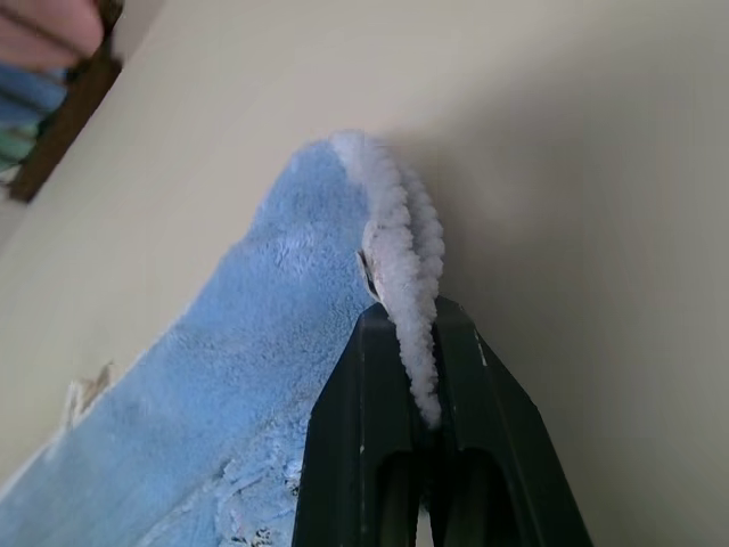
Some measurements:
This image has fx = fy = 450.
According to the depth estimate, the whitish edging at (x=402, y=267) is 0.08 metres from the camera.
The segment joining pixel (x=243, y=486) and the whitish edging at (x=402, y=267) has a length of 0.07 metres.
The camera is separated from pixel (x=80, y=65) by 0.42 metres.
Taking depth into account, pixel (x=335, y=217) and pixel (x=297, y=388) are 0.04 metres apart.
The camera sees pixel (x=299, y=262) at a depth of 0.11 metres.
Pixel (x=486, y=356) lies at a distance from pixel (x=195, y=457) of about 0.10 metres.
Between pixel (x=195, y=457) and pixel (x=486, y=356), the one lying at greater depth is pixel (x=195, y=457).
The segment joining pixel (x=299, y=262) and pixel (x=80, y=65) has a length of 0.44 metres.
